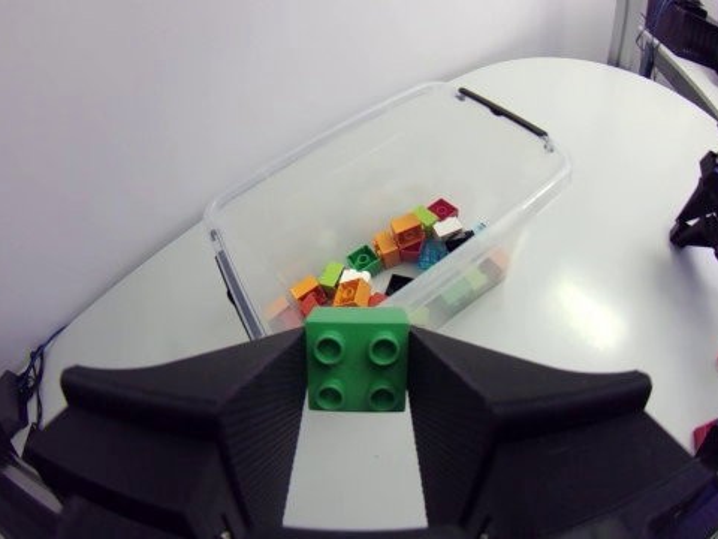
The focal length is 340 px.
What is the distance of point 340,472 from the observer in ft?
0.992

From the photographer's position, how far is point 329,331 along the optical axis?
101 mm

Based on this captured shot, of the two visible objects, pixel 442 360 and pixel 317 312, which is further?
pixel 317 312

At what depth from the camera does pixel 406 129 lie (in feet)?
1.109

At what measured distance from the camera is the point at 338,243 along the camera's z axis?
392mm

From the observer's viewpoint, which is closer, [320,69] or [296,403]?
[296,403]

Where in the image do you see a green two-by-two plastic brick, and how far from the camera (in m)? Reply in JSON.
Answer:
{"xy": [358, 357], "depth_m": 0.102}

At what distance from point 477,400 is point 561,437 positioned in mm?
16

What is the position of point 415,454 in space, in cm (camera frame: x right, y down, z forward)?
(5.6, 18.5, 29.9)

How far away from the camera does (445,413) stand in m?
0.066

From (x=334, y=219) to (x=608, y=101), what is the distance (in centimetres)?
65.5

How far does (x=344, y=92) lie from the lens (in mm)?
544

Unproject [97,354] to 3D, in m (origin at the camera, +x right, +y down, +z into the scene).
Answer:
(-0.437, 0.152, 0.435)

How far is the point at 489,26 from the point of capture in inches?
23.36

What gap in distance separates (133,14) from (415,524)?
0.662 meters

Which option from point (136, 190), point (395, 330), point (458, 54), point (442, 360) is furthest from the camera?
point (458, 54)

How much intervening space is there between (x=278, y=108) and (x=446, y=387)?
53.9cm

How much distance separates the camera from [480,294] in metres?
0.361
